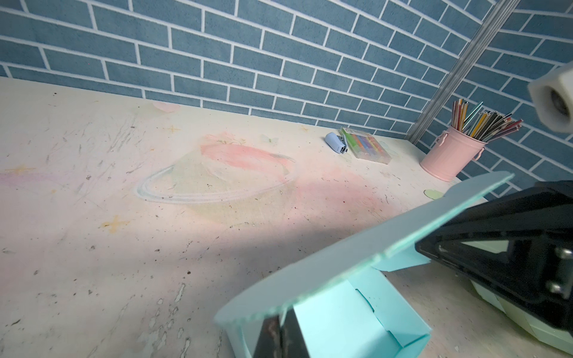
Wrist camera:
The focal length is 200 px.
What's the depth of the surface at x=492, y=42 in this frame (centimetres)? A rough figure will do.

60

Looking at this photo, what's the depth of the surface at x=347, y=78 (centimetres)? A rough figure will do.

58

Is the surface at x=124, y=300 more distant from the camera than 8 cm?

yes

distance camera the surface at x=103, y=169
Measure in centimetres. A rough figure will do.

27

